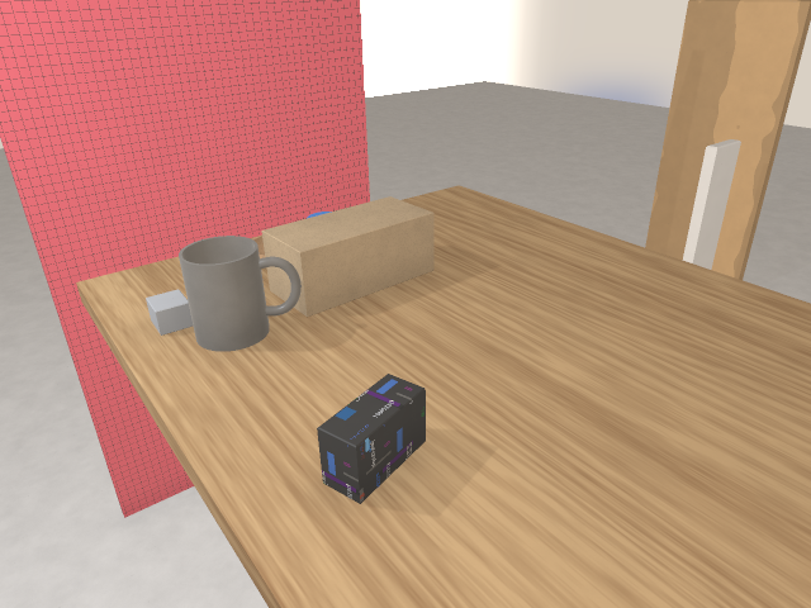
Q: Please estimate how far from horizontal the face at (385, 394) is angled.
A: 0 degrees.
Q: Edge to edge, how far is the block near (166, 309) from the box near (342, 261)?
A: 10 cm.
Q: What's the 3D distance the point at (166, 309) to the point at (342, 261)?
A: 18 cm.
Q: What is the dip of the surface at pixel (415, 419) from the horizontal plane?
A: 90 degrees.
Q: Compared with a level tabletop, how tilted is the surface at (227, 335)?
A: 90 degrees.
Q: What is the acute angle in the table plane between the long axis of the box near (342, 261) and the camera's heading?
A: 52 degrees.
